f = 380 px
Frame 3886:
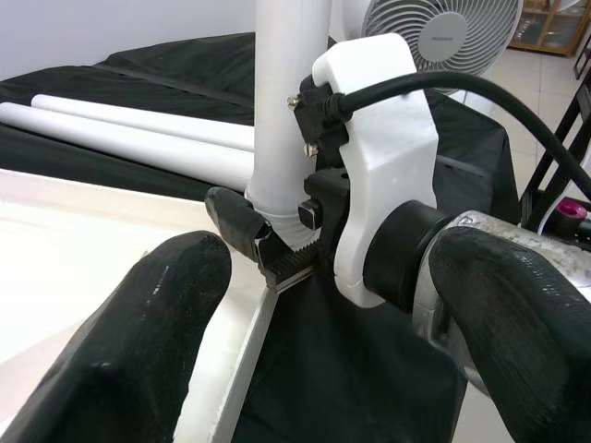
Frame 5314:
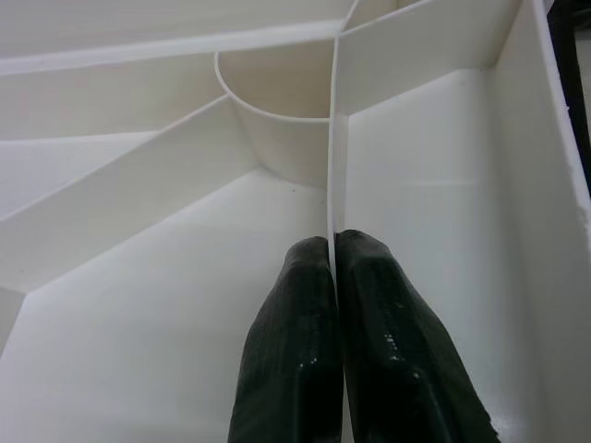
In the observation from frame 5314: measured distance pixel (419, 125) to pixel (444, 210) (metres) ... 0.039
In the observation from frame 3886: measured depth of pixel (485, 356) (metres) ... 0.078
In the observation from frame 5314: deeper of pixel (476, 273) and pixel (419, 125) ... pixel (419, 125)
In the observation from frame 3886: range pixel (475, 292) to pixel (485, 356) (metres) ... 0.013
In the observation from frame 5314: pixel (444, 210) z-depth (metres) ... 0.120
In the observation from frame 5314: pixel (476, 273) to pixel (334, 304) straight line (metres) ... 0.068
